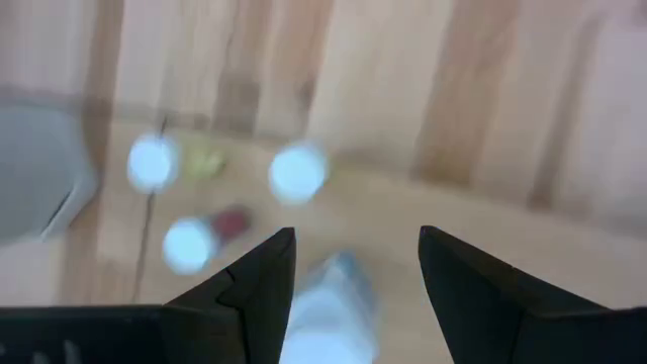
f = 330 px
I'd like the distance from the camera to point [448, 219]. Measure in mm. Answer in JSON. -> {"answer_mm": 212}
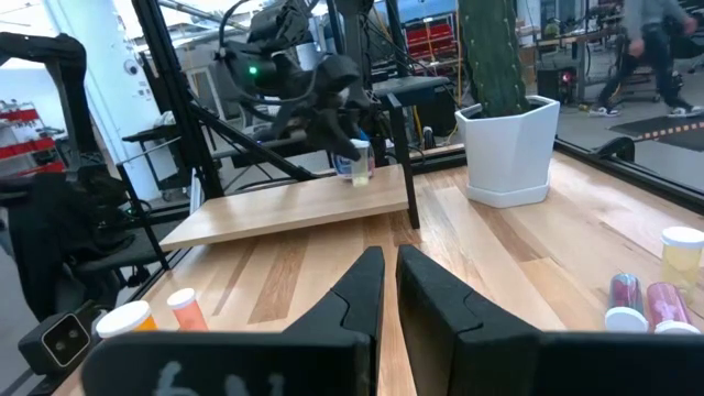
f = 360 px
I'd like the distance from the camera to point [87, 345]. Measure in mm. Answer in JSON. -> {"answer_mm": 411}
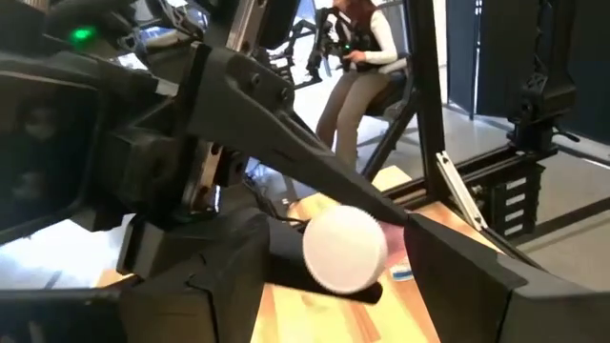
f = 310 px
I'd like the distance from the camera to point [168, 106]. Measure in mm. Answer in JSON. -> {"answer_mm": 111}
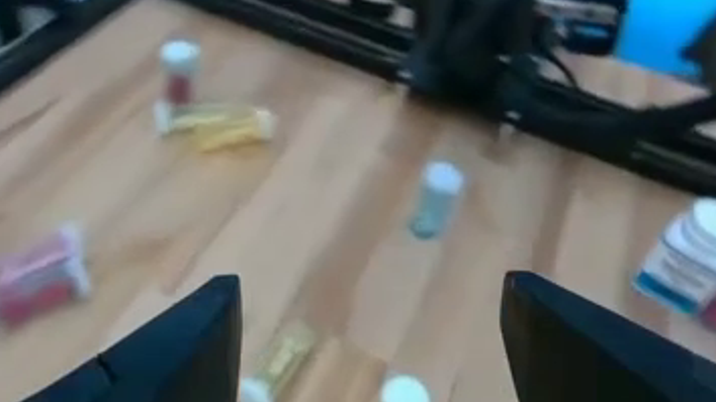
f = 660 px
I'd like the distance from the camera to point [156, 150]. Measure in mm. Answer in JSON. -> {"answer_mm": 542}
